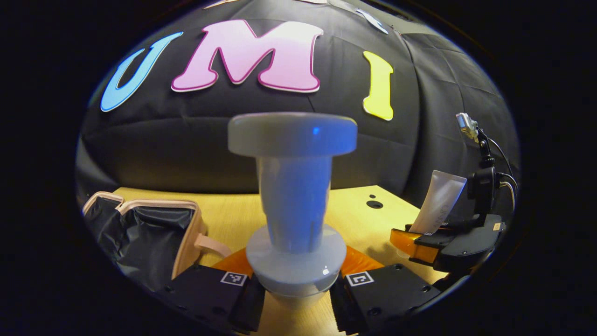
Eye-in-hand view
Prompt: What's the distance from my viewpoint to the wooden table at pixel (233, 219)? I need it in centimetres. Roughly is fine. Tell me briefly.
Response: I'd estimate 31 cm.

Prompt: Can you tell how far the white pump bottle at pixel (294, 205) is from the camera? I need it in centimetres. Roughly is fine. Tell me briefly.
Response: Depth: 6 cm.

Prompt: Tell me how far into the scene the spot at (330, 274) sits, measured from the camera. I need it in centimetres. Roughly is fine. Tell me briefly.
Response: Estimated at 6 cm.

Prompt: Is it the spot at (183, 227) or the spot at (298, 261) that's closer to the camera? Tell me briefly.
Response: The spot at (298, 261) is closer.

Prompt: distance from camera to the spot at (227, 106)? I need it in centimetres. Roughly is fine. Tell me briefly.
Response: 28 cm from the camera.

